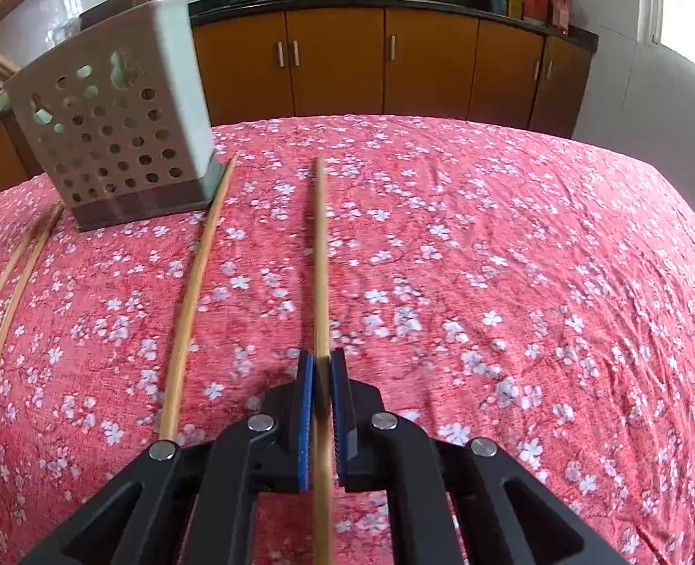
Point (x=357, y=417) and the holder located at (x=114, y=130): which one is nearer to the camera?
Point (x=357, y=417) is closest.

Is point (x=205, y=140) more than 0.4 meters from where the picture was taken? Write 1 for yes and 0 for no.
0

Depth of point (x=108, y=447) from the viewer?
I'd estimate 9.9 centimeters.

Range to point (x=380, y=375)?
Its depth is about 13.0 centimeters.

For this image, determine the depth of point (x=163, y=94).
Somewhere near 13.4 centimeters.

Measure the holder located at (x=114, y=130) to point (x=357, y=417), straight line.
Approximately 20.3 centimeters.

